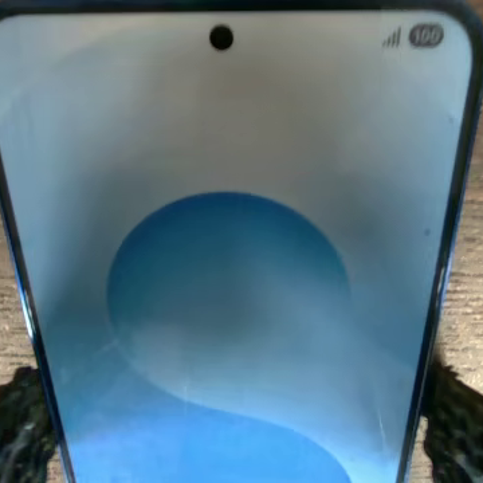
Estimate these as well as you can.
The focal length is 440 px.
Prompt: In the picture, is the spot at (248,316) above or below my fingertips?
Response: Above

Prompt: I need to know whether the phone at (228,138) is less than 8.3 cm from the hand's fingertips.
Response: Yes

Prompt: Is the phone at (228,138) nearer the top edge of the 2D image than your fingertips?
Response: Yes

